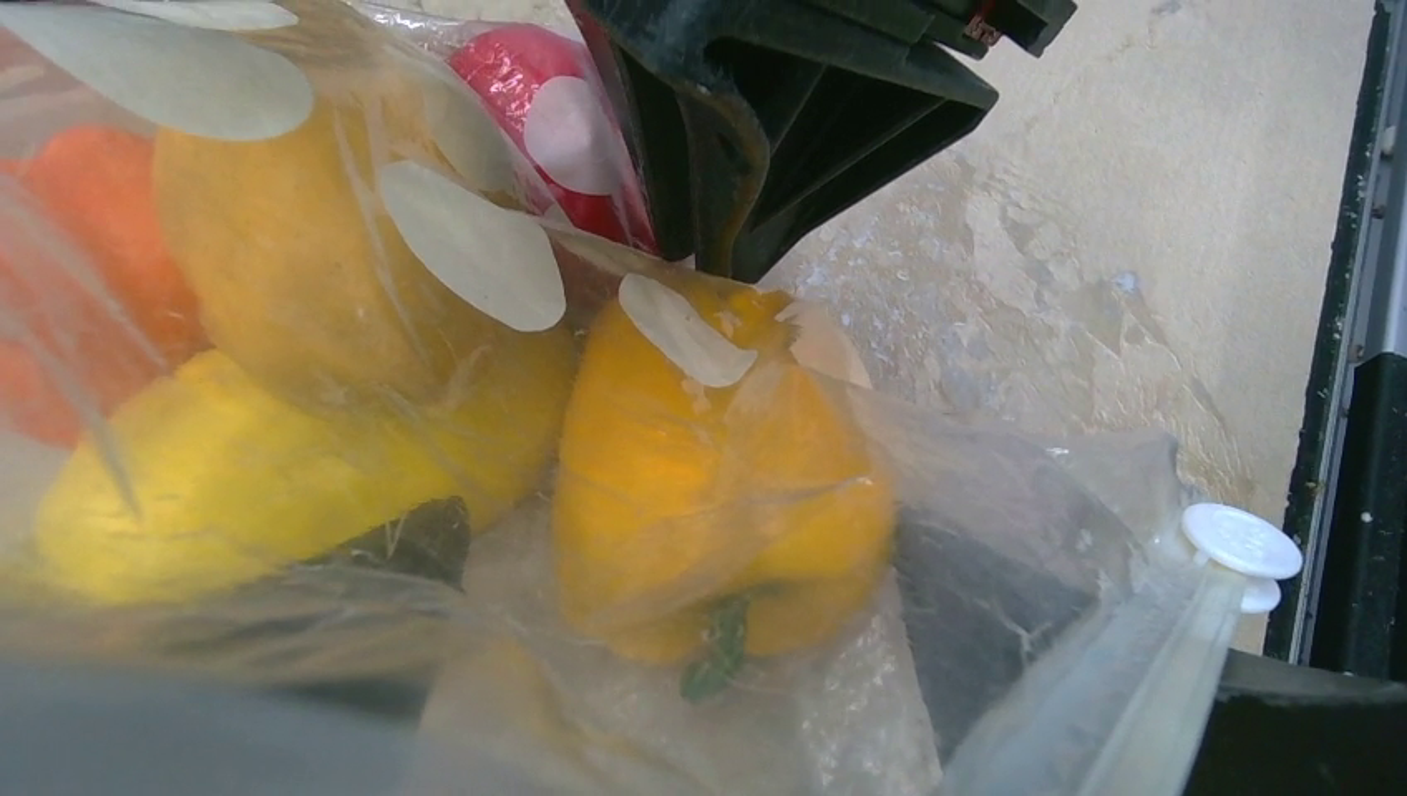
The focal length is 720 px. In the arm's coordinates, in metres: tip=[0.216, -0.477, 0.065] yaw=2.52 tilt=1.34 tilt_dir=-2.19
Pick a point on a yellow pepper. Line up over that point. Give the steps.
Yellow pepper: at (725, 498)
Spot straight below the gripper: (677, 519)
Offset right in the image ≈ 0.010 m
Offset up in the image ≈ -0.009 m, ignoring height (the point only appears above the landing spot because of the viewpoint)
Image right, in the arm's axes = (cos(yaw), sin(yaw)) = (cos(2.52), sin(2.52)) = (-0.813, 0.582)
Image up, in the arm's axes = (-sin(yaw), cos(yaw)) = (-0.582, -0.813)
Move = offset right × image right + offset up × image up = 0.010 × (-0.813, 0.582) + (-0.009) × (-0.582, -0.813) = (-0.003, 0.013) m
Target = tip + move = (0.216, -0.477) + (-0.003, 0.013) = (0.213, -0.464) m
Distance to move = √((-0.003)² + 0.013²) = 0.013 m
Already lined up (within 0.02 m)? 0.013 < 0.02, so yes
